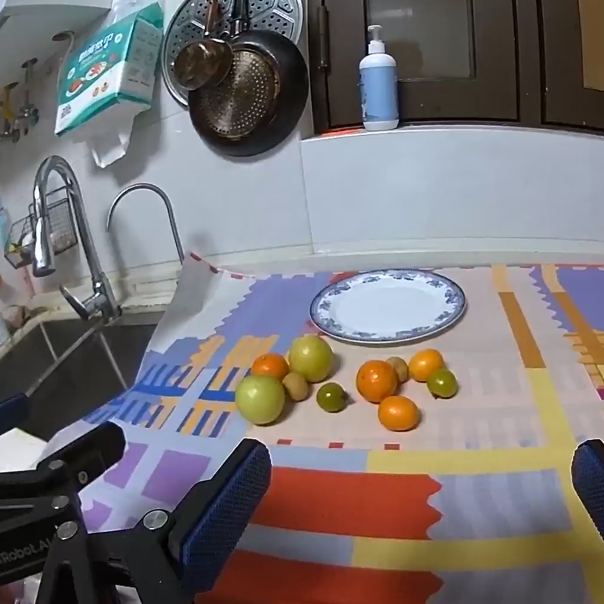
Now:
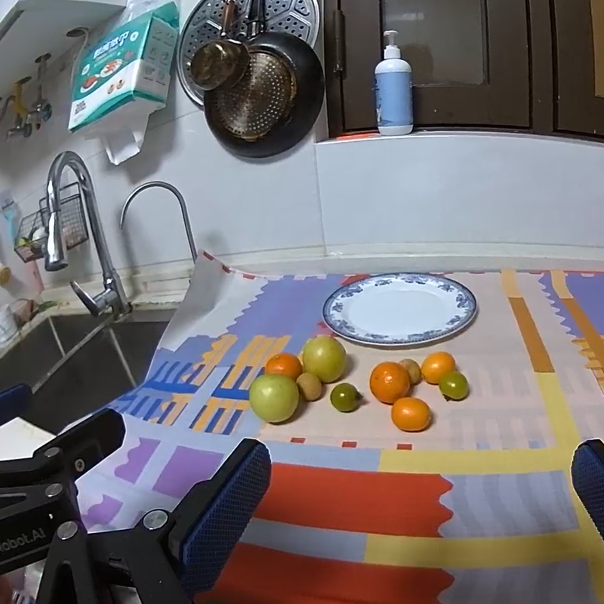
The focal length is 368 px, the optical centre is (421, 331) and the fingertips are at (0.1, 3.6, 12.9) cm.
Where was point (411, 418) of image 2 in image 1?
[398, 417]
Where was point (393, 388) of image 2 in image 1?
[379, 387]
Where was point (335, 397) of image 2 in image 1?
[321, 397]
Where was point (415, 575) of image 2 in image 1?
[403, 579]
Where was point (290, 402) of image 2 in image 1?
[276, 403]
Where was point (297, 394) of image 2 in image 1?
[283, 394]
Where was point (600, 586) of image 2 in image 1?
[595, 588]
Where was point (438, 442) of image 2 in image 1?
[426, 442]
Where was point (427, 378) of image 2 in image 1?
[414, 376]
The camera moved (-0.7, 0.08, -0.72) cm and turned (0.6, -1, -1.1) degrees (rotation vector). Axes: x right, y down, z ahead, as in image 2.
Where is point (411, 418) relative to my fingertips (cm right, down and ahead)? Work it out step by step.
In image 1: (398, 417)
Lens distortion: small
With the camera's turn undone = (398, 417) rotated by (-0.6, 1, 1.1) degrees = (403, 421)
Parallax in x = 403 - 411 = -8 px, too small to triangulate
Estimated depth ≈ 32.0 cm
Right of the camera = (x - centre x) * depth / focal length = (411 - 421) * 32.0 / 368 = -0.9 cm
Down from the camera = (y - centre y) * depth / focal length = (418 - 331) * 32.0 / 368 = 7.6 cm
Offset = (right, down, depth) - fingertips = (-0.9, 7.6, 32.0) - (0.1, 3.6, 12.9) = (-1.0, 4.0, 19.1) cm
Would the fingertips close on that exact spot? no
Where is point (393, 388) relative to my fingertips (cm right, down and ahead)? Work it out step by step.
In image 1: (379, 387)
Lens distortion: small
With the camera's turn undone = (379, 387) rotated by (-0.6, 1, 1.1) degrees = (384, 390)
Parallax in x = 384 - 393 = -9 px, too small to triangulate
Estimated depth ≈ 34.8 cm
Right of the camera = (x - centre x) * depth / focal length = (393 - 421) * 34.8 / 368 = -2.6 cm
Down from the camera = (y - centre y) * depth / focal length = (388 - 331) * 34.8 / 368 = 5.4 cm
Offset = (right, down, depth) - fingertips = (-2.6, 5.4, 34.8) - (0.1, 3.6, 12.9) = (-2.7, 1.8, 21.9) cm
Would the fingertips close on that exact spot? no
